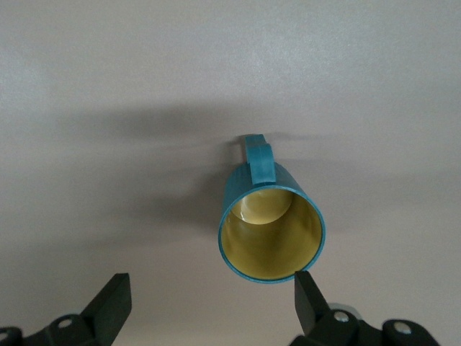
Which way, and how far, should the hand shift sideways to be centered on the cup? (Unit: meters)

0.051 meters to the right

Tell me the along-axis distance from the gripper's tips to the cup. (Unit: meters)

0.114 meters

